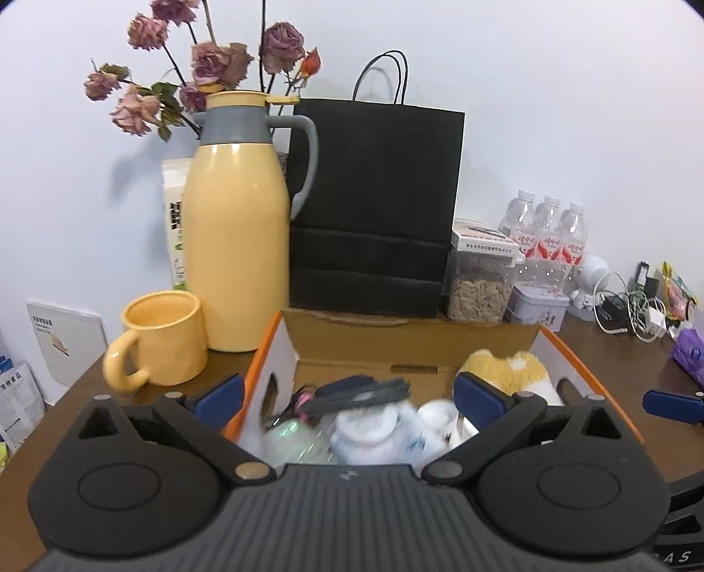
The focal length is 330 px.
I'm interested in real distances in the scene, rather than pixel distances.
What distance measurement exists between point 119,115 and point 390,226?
0.42 meters

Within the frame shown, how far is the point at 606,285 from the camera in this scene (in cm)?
54.3

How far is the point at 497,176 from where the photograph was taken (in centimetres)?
54.3

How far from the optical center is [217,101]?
30.4cm

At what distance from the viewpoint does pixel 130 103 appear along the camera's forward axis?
0.30 m

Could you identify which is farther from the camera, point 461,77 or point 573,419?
point 461,77

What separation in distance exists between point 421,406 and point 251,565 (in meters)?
0.29

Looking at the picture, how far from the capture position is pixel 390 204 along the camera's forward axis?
0.47 meters

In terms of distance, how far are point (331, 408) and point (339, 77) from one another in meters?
0.54

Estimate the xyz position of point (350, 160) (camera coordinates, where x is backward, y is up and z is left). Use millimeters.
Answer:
(-454, 194, -1)

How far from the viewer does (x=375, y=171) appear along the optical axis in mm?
456

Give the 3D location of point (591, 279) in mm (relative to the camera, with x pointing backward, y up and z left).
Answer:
(-538, 29, -493)

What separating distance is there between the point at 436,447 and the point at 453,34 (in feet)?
2.10

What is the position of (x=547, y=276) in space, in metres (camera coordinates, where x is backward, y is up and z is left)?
(-0.559, 0.033, -0.386)

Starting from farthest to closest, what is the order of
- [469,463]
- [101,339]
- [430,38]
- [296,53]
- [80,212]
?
[101,339] → [80,212] → [430,38] → [296,53] → [469,463]

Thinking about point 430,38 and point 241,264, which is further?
point 430,38

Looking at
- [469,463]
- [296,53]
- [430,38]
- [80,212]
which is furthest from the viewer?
[80,212]

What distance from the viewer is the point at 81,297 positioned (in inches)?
27.24

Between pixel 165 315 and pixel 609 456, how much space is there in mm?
424

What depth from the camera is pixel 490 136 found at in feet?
1.69

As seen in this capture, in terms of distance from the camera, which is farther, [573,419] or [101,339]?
[101,339]

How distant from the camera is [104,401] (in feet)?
0.24

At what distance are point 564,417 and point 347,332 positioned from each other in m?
0.30
